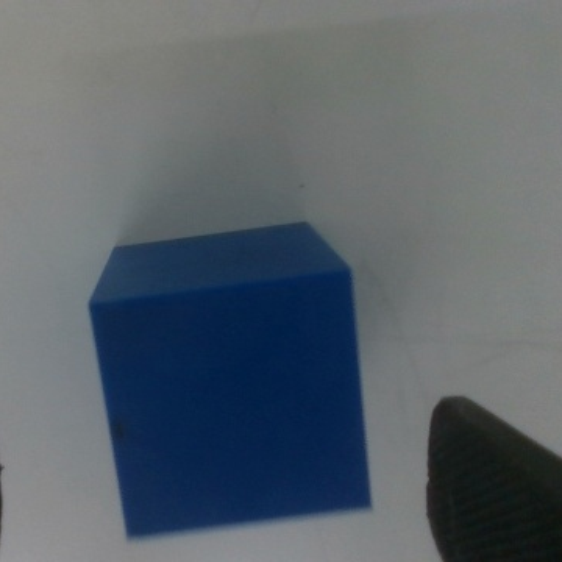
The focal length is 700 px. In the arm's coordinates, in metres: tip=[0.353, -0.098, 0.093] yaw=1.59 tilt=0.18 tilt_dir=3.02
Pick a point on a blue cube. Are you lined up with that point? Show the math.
Blue cube: pixel (231, 375)
Going straight down, the gripper lands at: (220, 412)
Gap right in the picture ≈ 0.002 m
Gap up in the picture ≈ 0.007 m
Picture right, in the arm's axes = (cos(yaw), sin(yaw)) = (cos(1.59), sin(1.59)) = (-0.019, 1.000)
Picture up, in the arm's axes = (-sin(yaw), cos(yaw)) = (-1.000, -0.019)
Move = gap right × picture right + gap up × picture up = 0.002 × (-0.019, 1.000) + 0.007 × (-1.000, -0.019) = (-0.007, 0.002) m
Goal = tip + move = (0.353, -0.098) + (-0.007, 0.002) = (0.346, -0.096) m
Length of the move = √((-0.007)² + 0.002²) = 0.007 m
Lined up (within 0.02 m)? 0.007 < 0.02, so yes
